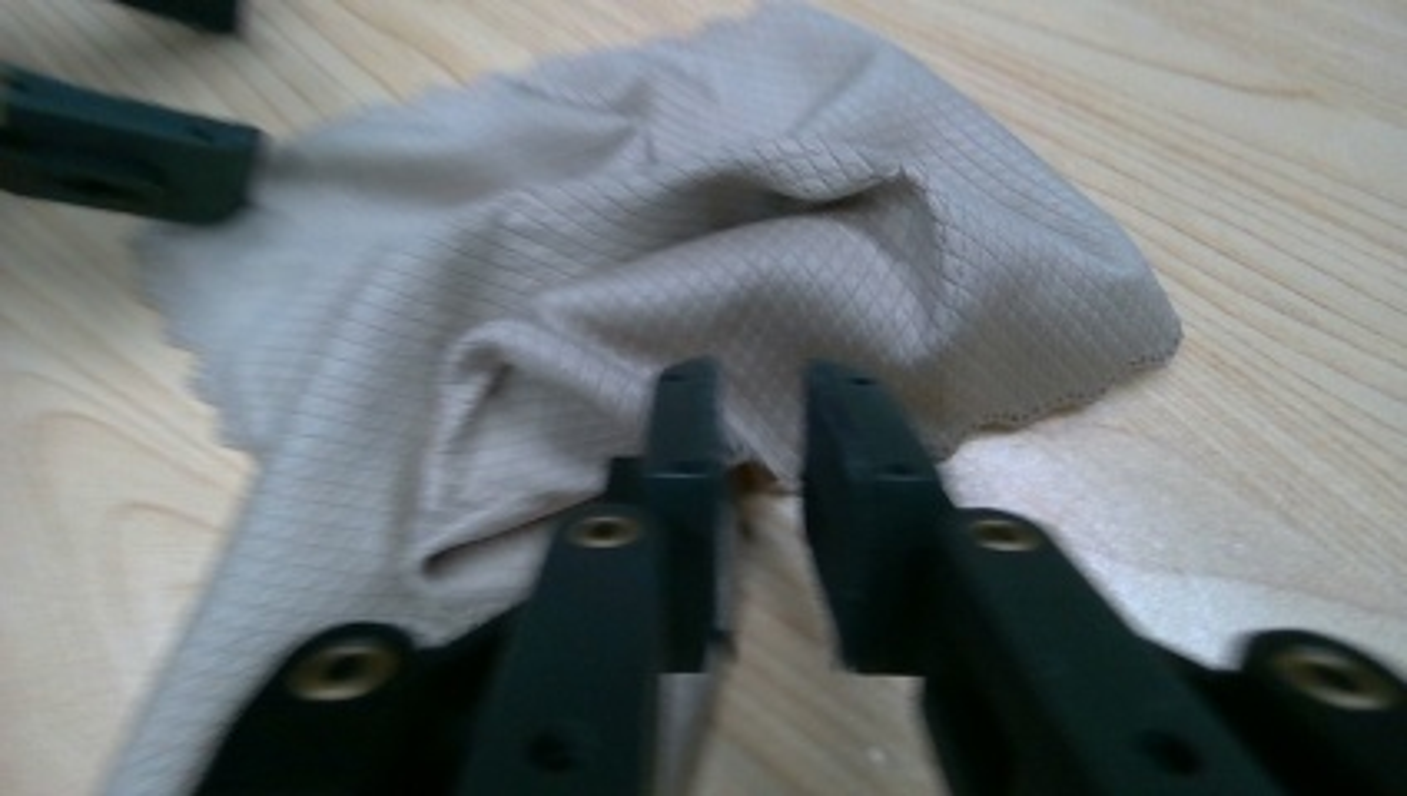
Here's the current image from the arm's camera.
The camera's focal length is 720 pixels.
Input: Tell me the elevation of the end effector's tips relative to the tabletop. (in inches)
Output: 0.7 in
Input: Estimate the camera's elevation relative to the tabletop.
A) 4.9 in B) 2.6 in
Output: A
